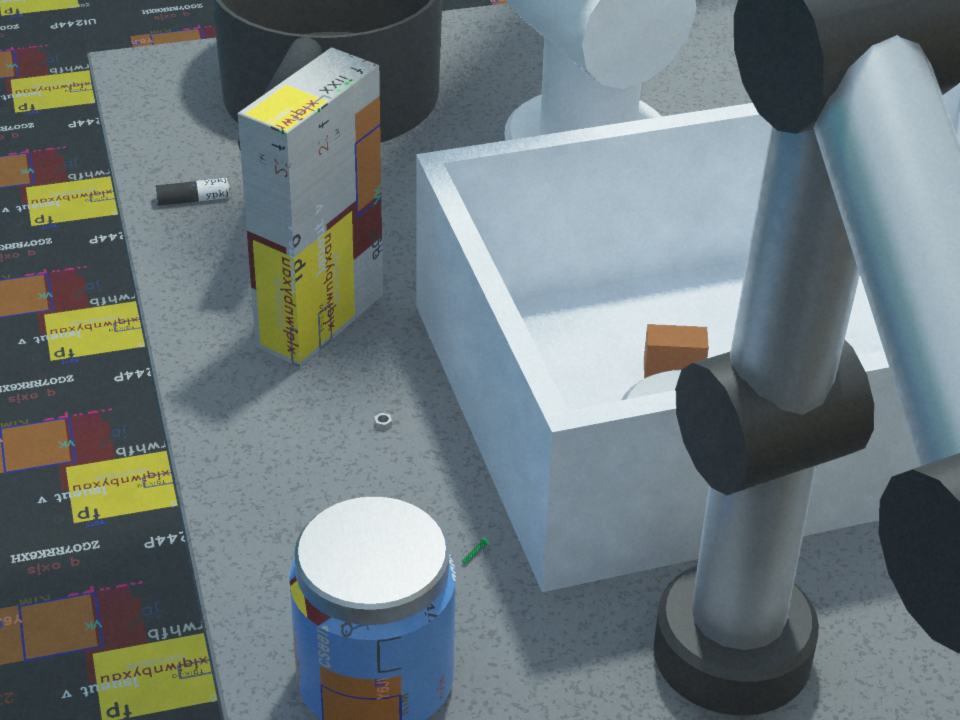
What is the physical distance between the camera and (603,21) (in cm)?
117.7

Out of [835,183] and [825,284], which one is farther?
[825,284]

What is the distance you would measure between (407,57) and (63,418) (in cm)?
101.9

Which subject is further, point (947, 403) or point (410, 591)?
point (410, 591)

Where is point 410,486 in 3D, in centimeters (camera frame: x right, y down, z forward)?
(-4.1, 7.4, 107.0)

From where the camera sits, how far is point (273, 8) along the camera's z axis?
142.3 cm

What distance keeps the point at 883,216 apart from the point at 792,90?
73 mm

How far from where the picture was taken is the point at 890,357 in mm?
654

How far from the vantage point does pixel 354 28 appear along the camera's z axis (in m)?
1.45

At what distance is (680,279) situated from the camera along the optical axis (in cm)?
122.0

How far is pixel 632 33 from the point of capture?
119.7 centimetres

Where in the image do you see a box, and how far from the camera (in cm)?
(313, 204), 108.7 cm

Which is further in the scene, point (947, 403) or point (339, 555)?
point (339, 555)

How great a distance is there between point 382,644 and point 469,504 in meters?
0.19

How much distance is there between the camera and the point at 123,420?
2182mm

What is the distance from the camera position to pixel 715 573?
91.0cm

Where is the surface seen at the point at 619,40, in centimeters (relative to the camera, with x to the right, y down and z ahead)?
(9.1, -20.9, 119.4)

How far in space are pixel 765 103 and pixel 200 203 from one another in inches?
24.96

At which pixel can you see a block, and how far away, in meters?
[673,347], 1.123 meters
